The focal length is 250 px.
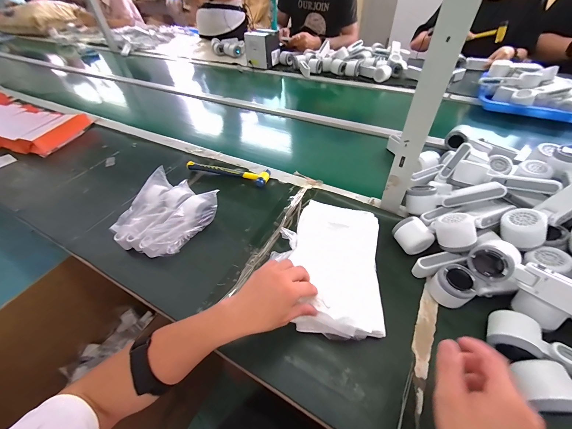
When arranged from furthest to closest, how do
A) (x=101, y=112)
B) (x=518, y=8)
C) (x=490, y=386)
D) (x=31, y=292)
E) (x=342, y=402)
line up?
(x=101, y=112) > (x=518, y=8) > (x=31, y=292) > (x=342, y=402) > (x=490, y=386)

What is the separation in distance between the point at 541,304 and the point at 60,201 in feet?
3.58

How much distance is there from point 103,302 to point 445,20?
112.0 centimetres

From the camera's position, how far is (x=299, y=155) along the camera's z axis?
2108 mm

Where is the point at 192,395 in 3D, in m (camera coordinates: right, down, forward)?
(-0.308, 0.598, 0.823)

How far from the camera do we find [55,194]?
725 millimetres

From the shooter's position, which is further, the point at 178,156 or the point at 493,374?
the point at 178,156

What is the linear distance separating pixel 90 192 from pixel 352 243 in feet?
2.48

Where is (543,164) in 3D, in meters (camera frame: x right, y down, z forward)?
(0.524, -0.102, 0.509)

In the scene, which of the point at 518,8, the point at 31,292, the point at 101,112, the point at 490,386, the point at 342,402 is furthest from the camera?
the point at 101,112

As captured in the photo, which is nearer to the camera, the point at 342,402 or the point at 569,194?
the point at 342,402

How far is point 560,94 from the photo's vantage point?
2.591 ft

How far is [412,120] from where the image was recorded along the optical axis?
412 mm

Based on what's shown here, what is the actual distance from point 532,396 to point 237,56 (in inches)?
67.20

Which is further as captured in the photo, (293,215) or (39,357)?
(39,357)

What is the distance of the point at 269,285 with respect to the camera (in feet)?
1.15

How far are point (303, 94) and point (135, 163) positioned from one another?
47.70 inches

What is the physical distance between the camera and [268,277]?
35.7 centimetres

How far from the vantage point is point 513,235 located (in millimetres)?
431

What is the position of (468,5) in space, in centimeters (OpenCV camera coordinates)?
(22.0, -25.3, 30.2)

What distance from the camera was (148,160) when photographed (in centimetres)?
80.1

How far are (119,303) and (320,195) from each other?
2.710 ft

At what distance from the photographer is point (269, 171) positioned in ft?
2.23
